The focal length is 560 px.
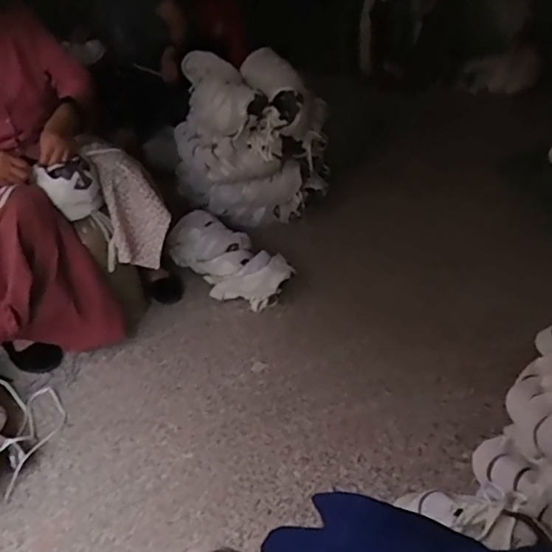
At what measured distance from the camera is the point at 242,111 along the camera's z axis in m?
1.641

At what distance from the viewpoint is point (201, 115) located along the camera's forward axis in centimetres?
172.5

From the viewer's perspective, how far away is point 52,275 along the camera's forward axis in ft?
4.248

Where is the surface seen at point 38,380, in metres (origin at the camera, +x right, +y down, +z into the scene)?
(-0.561, 0.247, 1.334)

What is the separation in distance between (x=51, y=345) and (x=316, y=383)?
0.662 meters

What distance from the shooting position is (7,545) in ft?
3.223

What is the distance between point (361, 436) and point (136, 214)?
0.743 metres

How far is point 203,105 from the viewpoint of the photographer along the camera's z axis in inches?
67.70

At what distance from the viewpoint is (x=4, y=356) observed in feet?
4.663

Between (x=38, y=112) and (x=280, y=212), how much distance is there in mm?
757

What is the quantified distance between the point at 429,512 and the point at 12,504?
0.754 m

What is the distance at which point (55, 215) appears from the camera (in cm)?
128.1

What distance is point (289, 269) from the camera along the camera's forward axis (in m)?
1.473

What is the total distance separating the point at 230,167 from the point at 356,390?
2.729 feet

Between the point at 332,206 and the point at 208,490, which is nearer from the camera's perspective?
the point at 208,490

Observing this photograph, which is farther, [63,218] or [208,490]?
[63,218]

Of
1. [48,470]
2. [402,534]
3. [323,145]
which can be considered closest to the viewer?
[402,534]

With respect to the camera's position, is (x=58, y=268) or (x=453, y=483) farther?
(x=58, y=268)

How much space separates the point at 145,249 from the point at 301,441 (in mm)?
612

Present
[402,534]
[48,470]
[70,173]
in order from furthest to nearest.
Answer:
[70,173] > [48,470] > [402,534]

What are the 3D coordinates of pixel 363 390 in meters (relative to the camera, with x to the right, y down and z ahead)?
(0.188, 0.245, 1.211)

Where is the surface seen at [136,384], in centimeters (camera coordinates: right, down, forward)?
(-32.2, 24.9, 129.8)

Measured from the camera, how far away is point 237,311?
1.522 metres
